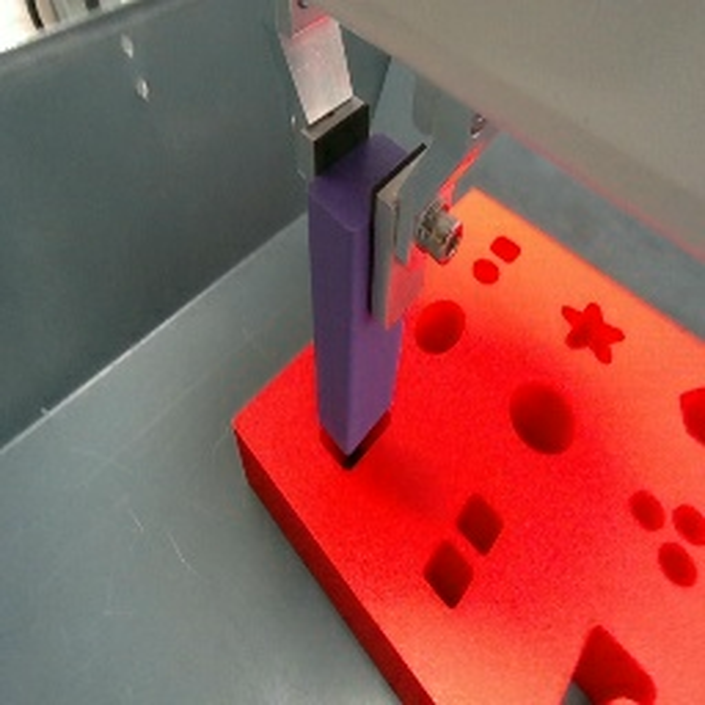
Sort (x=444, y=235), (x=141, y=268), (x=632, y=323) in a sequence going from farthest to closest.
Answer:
(x=141, y=268) > (x=632, y=323) > (x=444, y=235)

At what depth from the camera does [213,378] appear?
30.2 centimetres

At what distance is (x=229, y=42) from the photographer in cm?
30.1

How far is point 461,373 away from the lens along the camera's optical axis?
0.808 ft

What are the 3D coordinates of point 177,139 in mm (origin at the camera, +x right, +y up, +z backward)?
(-116, 111, -296)

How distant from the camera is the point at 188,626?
22.5cm

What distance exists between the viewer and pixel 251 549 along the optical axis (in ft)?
0.806

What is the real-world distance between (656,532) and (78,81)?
358mm

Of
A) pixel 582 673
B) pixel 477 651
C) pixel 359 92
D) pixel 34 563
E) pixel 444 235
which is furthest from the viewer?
pixel 359 92

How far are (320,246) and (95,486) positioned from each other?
0.688 ft

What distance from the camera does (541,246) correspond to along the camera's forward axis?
301mm

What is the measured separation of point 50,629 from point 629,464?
30.8cm

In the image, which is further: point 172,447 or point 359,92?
point 359,92

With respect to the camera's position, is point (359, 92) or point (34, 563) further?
point (359, 92)

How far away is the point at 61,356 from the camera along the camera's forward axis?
0.283m

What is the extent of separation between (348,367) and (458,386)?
0.102m

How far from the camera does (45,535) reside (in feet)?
0.810

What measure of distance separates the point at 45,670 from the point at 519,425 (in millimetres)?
278

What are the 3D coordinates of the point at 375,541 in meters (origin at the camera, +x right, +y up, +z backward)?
(0.015, -0.066, -0.199)

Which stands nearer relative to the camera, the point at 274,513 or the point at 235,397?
the point at 274,513

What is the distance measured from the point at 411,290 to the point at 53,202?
0.762ft

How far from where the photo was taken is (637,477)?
0.216 meters

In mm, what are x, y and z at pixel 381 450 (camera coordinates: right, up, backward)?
(19, -38, -222)
